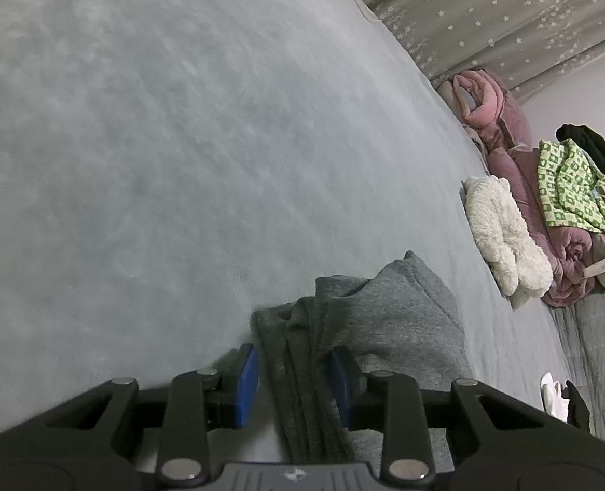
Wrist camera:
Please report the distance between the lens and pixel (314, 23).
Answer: The depth is 48.2 cm.
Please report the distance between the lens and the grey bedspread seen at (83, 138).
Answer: The depth is 12.6 cm.
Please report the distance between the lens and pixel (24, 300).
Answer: The depth is 8.9 cm.
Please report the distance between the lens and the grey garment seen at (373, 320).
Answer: The depth is 15.2 cm.
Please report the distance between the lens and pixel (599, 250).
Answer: The depth is 118.0 cm.
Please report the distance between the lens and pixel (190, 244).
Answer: The depth is 15.2 cm.
